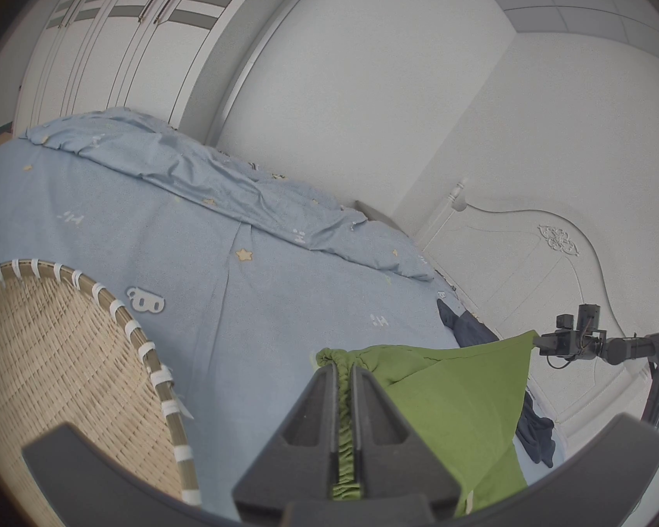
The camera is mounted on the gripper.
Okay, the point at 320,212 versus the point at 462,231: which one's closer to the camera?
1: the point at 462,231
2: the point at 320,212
2
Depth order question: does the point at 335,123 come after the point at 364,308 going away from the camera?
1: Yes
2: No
1
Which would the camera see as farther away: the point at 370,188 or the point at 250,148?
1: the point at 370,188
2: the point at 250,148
1
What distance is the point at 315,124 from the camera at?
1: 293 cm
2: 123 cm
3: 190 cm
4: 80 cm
2
